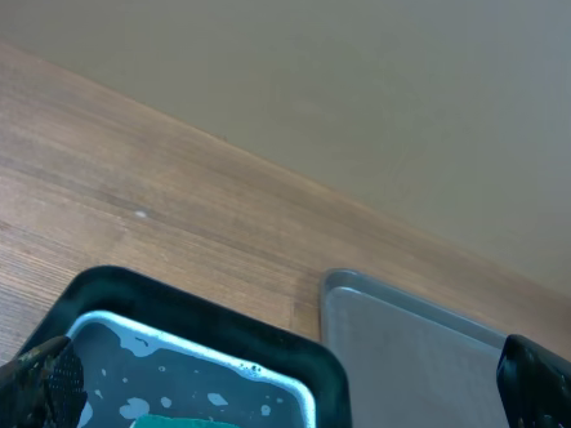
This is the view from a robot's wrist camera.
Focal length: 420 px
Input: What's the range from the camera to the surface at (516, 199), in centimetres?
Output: 63.9
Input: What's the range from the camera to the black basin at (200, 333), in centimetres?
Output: 28.7
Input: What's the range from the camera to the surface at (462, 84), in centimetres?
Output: 55.4
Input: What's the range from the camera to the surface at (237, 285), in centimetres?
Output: 37.2
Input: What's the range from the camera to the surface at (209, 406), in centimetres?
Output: 26.1
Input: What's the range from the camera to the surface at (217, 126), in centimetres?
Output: 60.4
